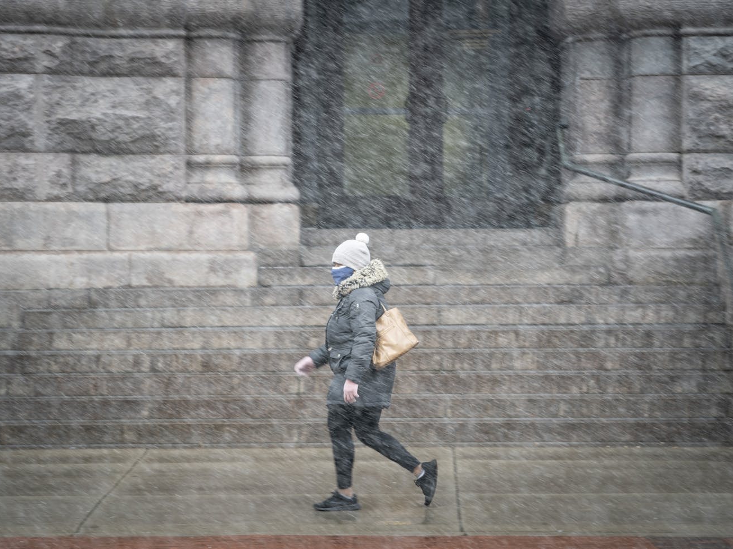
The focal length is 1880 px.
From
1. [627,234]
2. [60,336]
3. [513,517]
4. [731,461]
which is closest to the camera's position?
[513,517]

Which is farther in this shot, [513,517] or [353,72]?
[353,72]

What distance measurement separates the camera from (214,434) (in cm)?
1503

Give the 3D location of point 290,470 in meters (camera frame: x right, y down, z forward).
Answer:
(-0.55, 1.42, 13.62)

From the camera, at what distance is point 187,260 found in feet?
62.0

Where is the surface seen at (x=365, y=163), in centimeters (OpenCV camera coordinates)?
(-2, -140, 2356)

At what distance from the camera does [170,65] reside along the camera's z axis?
1920 centimetres

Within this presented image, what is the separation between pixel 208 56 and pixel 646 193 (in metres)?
4.80

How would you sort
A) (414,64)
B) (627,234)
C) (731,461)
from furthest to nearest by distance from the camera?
(414,64)
(627,234)
(731,461)

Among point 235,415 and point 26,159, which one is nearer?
point 235,415

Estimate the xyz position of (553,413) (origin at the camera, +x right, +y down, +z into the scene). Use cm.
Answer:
(153, 113, 1529)

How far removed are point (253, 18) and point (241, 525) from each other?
384 inches

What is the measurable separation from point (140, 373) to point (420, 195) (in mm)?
8009

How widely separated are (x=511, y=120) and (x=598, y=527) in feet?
42.3

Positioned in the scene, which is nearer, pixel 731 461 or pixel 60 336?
pixel 731 461

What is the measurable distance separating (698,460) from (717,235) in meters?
4.05

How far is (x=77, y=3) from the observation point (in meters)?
18.8

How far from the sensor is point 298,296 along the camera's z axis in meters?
18.0

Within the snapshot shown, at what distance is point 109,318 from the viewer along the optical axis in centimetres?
1723

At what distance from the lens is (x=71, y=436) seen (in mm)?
15033

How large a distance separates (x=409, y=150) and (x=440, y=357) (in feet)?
25.1

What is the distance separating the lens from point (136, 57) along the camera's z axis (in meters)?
19.1

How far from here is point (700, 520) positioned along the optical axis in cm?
1119
